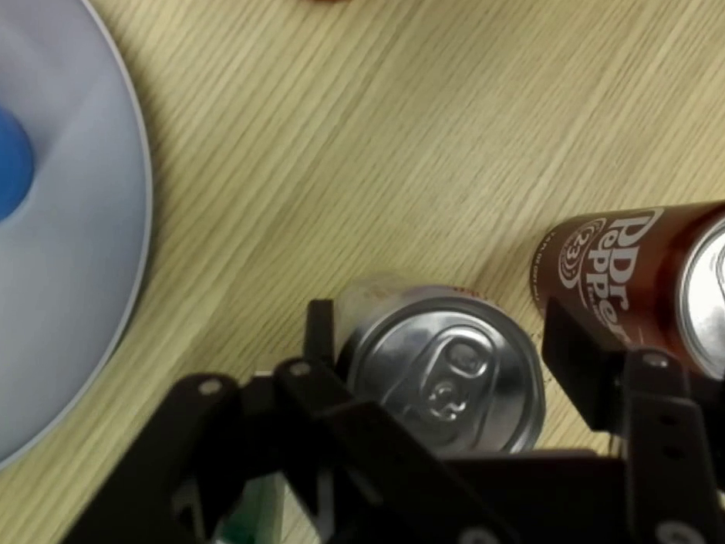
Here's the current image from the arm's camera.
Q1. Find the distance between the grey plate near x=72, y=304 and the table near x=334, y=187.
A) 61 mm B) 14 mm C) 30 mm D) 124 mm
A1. D

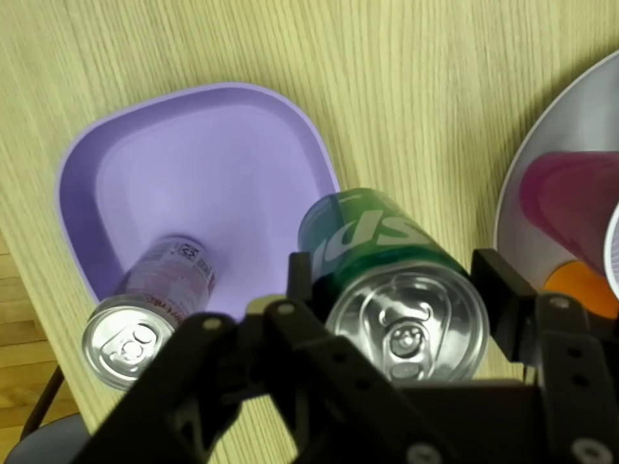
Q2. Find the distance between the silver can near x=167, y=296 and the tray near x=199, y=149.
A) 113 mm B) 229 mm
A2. A

